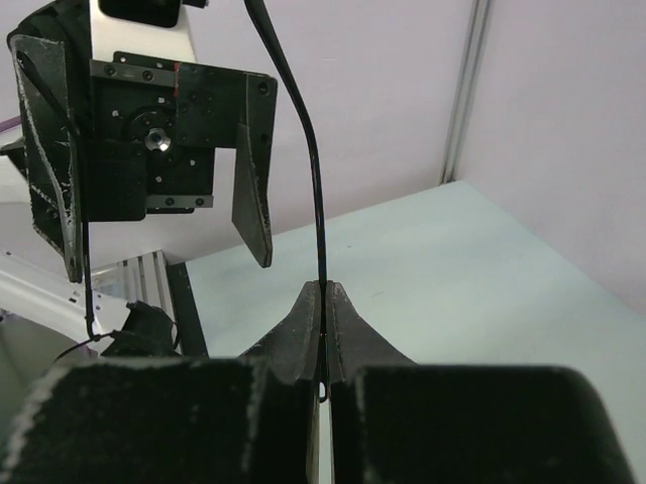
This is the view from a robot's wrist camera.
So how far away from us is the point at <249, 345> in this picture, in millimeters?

roughly 663 mm

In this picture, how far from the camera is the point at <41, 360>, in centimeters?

roughly 65.7 cm

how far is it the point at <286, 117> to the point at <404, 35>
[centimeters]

roughly 28.4 cm

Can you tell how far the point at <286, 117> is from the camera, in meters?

roughly 0.777 m

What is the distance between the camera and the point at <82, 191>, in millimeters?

roughly 216 mm

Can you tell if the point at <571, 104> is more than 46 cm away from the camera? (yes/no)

yes

